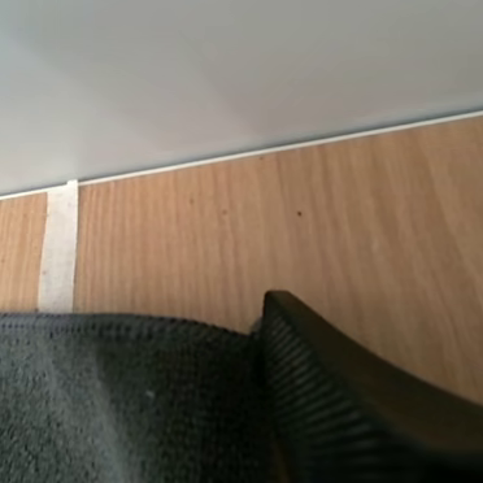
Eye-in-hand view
<question>What would the tape strip at [56, 281] measure tip to tip?</question>
<answer>0.037 m.</answer>
